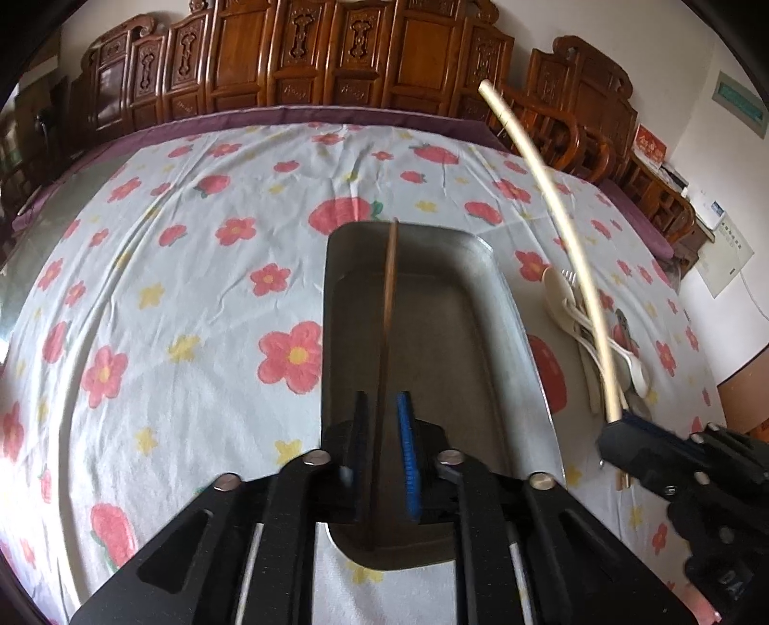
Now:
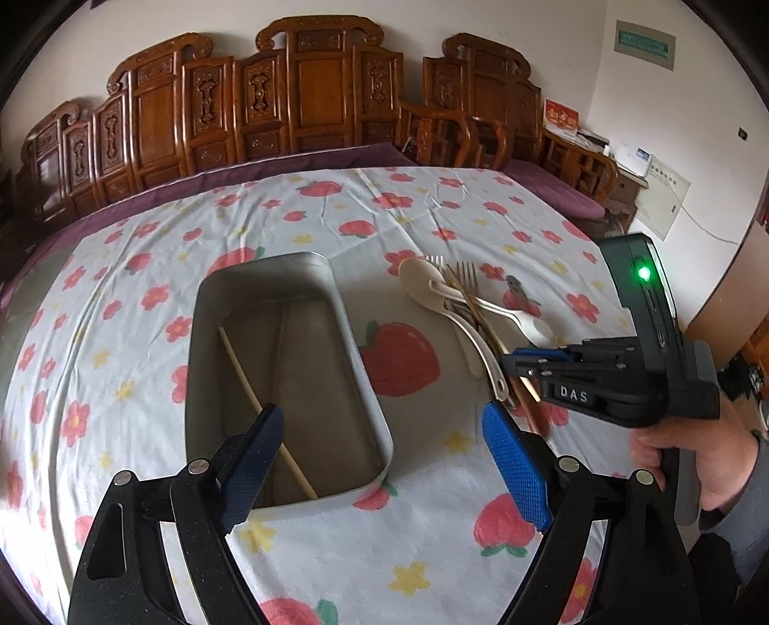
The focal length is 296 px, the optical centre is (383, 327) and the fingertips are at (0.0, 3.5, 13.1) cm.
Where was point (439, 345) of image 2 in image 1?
[567, 371]
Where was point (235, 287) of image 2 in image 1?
[362, 247]
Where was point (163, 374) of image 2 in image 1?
[245, 337]
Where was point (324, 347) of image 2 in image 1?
[459, 346]
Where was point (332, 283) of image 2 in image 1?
[493, 277]
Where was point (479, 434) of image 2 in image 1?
[588, 471]
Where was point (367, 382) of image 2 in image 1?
[543, 403]
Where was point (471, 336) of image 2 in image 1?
[602, 372]
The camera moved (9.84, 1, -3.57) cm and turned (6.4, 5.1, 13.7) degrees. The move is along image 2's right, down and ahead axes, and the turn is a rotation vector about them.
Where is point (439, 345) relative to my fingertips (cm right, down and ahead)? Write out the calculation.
Same point in image 1: (567, 371)
Lens distortion: too large to triangulate
Depth ≈ 27.0 cm
Right of the camera = (x − centre x) × depth / focal length = (439 − 383) × 27.0 / 296 = 5.1 cm
Down from the camera = (y − centre y) × depth / focal length = (345 − 327) × 27.0 / 296 = 1.6 cm
Offset = (right, down, depth) − fingertips = (5.1, 1.6, 27.0) − (0.0, 3.5, 13.1) = (5.1, -1.9, 13.9) cm
Would the fingertips close on that exact spot? no
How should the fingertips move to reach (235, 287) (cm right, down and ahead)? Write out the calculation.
Same point in image 1: (362, 247)
Lens distortion: too large to triangulate
Depth ≈ 25.3 cm
Right of the camera ≈ -14.0 cm
Down from the camera ≈ -3.7 cm
Offset = (right, down, depth) − fingertips = (-14.0, -3.7, 25.3) − (0.0, 3.5, 13.1) = (-14.0, -7.2, 12.2) cm
Would the fingertips close on that exact spot? no
